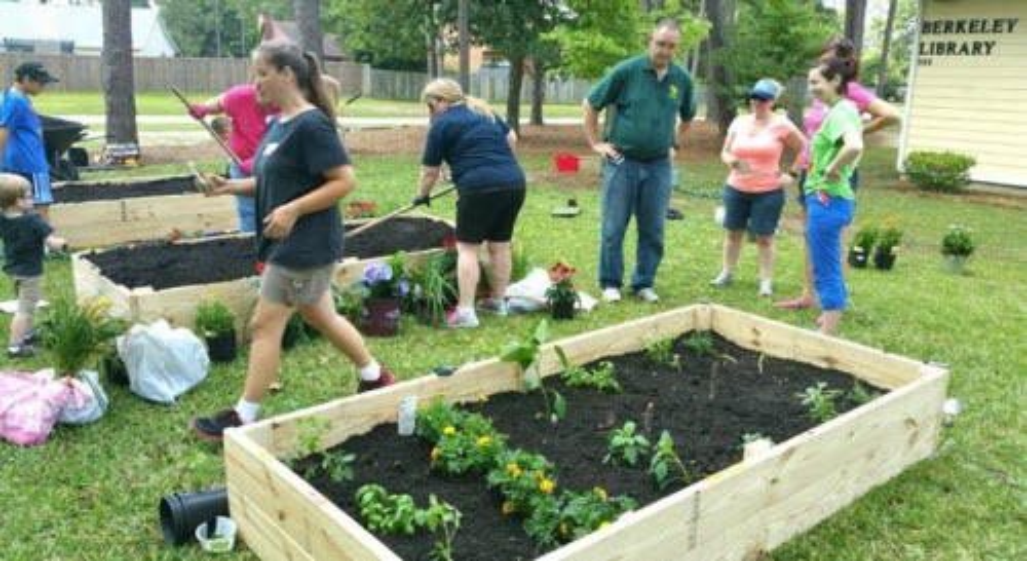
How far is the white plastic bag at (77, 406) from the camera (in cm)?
374.0
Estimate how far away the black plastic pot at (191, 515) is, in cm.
287.9
